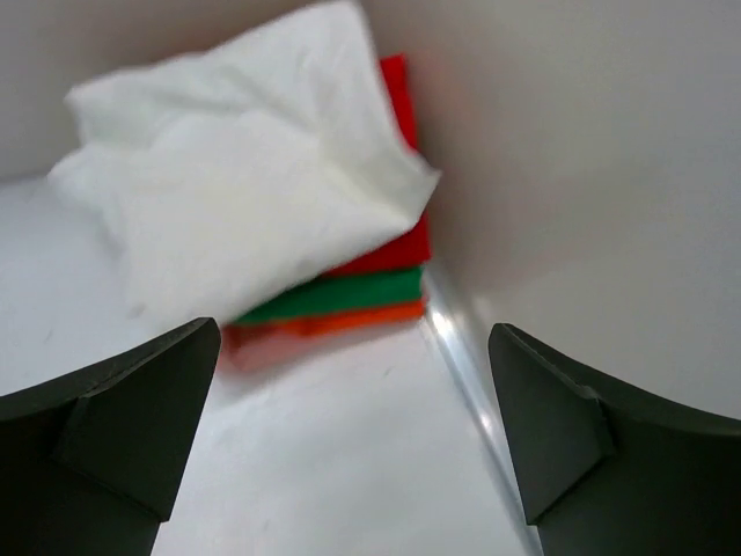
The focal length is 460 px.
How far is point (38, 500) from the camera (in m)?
0.07
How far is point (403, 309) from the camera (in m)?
0.43
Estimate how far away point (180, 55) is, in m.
0.44
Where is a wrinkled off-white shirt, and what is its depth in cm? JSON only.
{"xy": [243, 191], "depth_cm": 34.5}
